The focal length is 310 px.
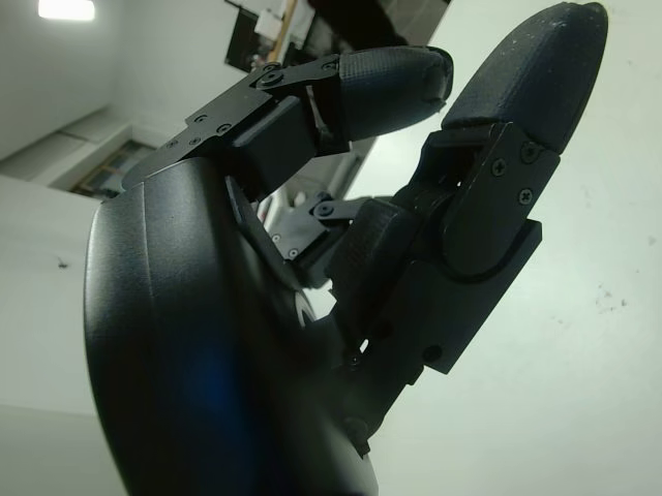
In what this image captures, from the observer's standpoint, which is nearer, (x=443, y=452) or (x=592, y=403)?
(x=592, y=403)

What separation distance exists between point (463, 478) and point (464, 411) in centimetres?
4.0

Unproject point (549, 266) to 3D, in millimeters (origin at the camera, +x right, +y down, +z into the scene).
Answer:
(137, 16, 186)

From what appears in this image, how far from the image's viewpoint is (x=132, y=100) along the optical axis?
7.462ft

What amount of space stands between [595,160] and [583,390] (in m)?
0.128

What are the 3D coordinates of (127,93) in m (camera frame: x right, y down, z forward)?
(-1.431, -1.075, 2.239)

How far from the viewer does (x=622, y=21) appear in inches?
6.96

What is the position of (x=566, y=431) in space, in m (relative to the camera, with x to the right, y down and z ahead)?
(0.126, 0.100, 0.156)

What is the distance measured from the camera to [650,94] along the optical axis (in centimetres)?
15.7

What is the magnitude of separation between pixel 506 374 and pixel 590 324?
0.189 ft

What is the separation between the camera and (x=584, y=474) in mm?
143

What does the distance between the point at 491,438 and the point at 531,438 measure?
26 millimetres

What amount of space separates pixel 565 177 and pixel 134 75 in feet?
8.919

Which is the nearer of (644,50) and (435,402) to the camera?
(644,50)

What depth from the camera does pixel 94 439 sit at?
2.677 ft

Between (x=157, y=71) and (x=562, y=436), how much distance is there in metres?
2.721

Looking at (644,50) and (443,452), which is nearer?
(644,50)

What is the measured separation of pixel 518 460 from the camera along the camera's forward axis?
0.567 ft

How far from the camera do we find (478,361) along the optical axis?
0.212 m

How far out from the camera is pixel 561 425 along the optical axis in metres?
0.159

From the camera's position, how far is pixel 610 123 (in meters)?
0.173
